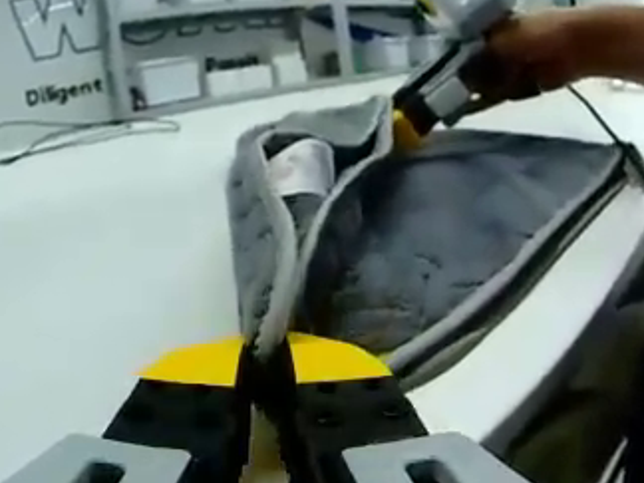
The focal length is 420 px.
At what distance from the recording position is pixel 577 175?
24.4cm

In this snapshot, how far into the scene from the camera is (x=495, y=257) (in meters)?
0.182

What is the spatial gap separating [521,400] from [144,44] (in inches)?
115.36

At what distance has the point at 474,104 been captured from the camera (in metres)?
0.330

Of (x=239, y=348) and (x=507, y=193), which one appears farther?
(x=507, y=193)

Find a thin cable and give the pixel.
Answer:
[66, 140]

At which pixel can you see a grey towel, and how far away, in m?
[454,233], 0.207 m

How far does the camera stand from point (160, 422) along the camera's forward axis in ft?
0.251

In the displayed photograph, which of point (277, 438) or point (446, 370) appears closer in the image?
point (277, 438)

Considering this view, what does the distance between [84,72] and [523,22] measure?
2.771 metres

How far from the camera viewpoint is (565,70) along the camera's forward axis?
0.276m

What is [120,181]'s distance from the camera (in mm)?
428

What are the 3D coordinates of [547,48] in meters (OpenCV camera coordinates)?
(0.178, -0.133, 0.264)

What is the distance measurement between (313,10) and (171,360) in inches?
132.88

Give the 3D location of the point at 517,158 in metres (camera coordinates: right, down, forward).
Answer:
(0.150, -0.056, 0.291)

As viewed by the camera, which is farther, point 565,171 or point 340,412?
point 565,171

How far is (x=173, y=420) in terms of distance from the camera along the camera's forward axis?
0.255 feet

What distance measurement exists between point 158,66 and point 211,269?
2.422 meters

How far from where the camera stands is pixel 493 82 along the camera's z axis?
0.968 feet
